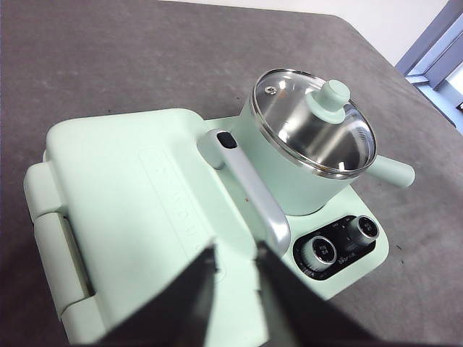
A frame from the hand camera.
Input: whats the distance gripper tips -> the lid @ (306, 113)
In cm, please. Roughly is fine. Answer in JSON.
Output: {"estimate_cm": 25}
